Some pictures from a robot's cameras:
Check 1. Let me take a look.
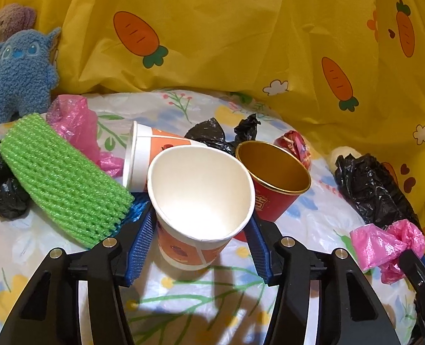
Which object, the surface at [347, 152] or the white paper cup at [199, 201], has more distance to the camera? The surface at [347, 152].
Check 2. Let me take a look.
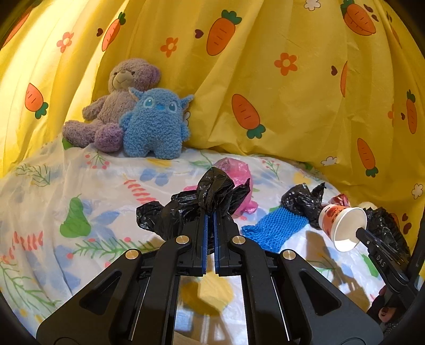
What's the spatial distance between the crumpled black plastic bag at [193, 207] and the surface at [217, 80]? 14.6 inches.
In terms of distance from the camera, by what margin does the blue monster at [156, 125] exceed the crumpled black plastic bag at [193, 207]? 10.3 inches.
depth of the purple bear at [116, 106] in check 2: 17.1 inches.
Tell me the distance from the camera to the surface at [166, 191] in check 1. 5.0 inches.
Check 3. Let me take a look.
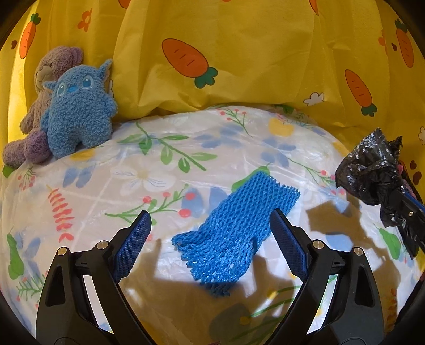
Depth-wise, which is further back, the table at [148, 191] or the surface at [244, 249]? The table at [148, 191].
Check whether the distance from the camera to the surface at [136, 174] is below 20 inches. Yes.
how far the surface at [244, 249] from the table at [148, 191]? 5.5 inches.
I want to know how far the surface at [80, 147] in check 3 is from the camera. 10.7 inches.
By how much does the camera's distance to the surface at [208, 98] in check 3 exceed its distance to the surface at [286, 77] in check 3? 3.3 inches.
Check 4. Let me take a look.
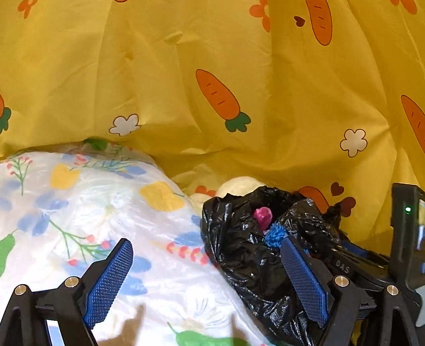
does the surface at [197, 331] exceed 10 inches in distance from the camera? No.
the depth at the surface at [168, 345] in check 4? 5.4 inches.
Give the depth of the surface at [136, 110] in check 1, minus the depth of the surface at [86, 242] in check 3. 8.2 inches.
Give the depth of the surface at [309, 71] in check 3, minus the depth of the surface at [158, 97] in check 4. -4.5 inches.
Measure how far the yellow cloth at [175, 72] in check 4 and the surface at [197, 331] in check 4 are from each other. 18.5 inches.
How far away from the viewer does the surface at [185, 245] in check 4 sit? 10.7 inches.
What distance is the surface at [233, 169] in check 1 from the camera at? 5.1 inches.
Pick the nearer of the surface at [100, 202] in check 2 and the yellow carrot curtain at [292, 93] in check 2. The surface at [100, 202] in check 2.
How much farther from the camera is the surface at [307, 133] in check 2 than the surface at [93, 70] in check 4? 6.9 inches.
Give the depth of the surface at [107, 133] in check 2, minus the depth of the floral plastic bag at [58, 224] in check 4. 4.2 inches.
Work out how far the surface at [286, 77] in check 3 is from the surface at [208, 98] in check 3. 8.1 inches.
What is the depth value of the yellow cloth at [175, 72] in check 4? 16.5 inches.
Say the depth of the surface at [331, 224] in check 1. 9.3 inches.
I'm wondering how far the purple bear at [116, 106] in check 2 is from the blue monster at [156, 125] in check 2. 7.8 inches.
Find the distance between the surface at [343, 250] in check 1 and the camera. 2.7 inches.
